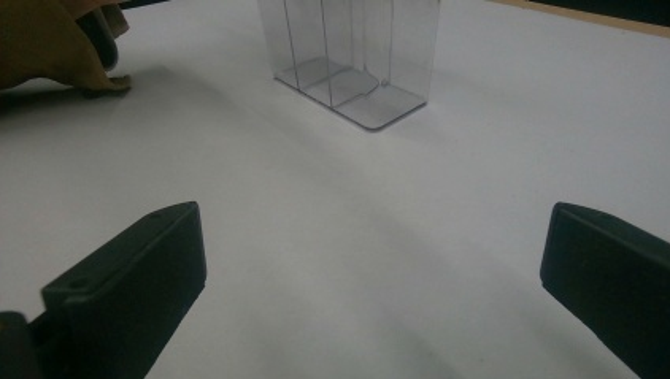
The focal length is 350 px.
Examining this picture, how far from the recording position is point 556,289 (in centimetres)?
7.9

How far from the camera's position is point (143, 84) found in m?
0.30

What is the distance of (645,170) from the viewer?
0.614 ft

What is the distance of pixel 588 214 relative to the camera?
0.07m

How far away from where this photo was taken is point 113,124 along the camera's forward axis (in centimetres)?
25.5

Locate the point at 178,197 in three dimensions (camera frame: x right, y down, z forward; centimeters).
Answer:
(-8.7, 0.4, 19.2)

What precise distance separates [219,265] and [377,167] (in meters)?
0.10

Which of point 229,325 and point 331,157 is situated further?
point 331,157

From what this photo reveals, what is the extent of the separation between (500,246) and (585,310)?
8.7cm

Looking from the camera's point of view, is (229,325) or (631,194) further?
(631,194)

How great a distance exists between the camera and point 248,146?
0.23m

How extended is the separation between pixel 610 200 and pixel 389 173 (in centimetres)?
11.2

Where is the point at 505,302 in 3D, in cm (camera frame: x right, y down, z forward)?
(6.8, 4.5, 13.6)

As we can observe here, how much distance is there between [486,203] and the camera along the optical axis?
0.578 ft

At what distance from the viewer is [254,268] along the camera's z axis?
154 millimetres

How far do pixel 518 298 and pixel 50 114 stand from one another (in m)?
0.34

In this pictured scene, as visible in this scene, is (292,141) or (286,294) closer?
(286,294)
